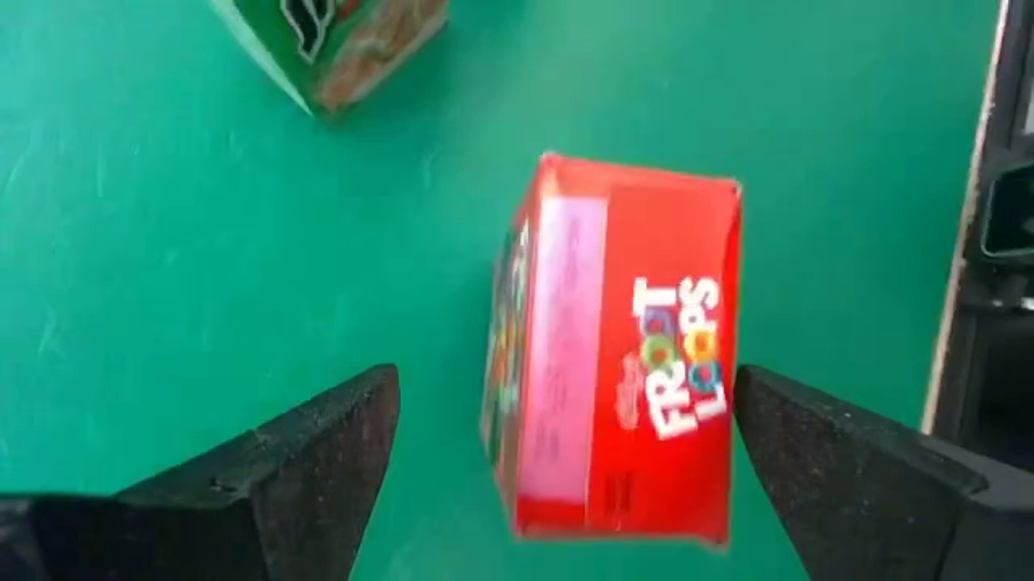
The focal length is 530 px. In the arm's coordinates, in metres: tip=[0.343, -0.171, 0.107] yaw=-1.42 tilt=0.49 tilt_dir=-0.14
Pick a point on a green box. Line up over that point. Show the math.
Green box: at (328, 45)
Going straight down, the gripper lands at: (570, 386)
Offset right in the picture ≈ -0.066 m
Offset up in the picture ≈ 0.108 m
Picture right, in the arm's axes = (cos(yaw), sin(yaw)) = (cos(-1.42), sin(-1.42)) = (0.150, -0.989)
Picture up, in the arm's axes = (-sin(yaw), cos(yaw)) = (0.989, 0.150)
Move = offset right × picture right + offset up × picture up = -0.066 × (0.150, -0.989) + 0.108 × (0.989, 0.150) = (0.097, 0.081) m
Target = tip + move = (0.343, -0.171) + (0.097, 0.081) = (0.440, -0.090) m
Length of the move = √(0.097² + 0.081²) = 0.126 m
Lined up to begin with (within 0.02 m)? 0.126 ≥ 0.02, so no
